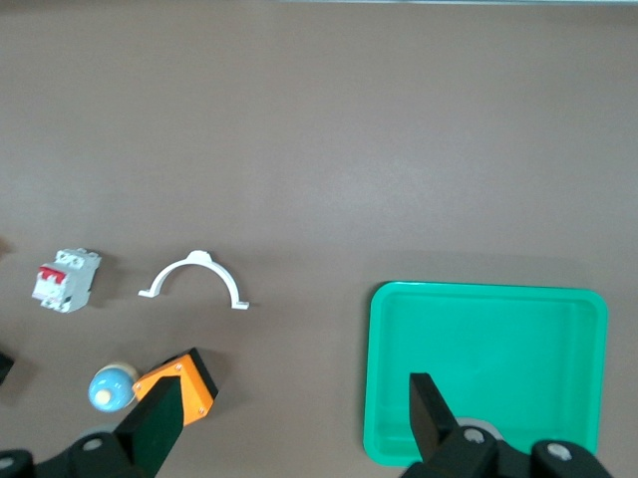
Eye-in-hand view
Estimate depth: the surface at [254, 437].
567 millimetres

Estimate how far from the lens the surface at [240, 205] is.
547 millimetres

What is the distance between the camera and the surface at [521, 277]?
558 millimetres

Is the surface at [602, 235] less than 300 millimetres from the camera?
No

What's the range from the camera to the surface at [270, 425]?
566 millimetres

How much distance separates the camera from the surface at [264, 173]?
545 millimetres

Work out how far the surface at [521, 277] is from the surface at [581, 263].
91 millimetres

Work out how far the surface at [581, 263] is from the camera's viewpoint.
558 millimetres

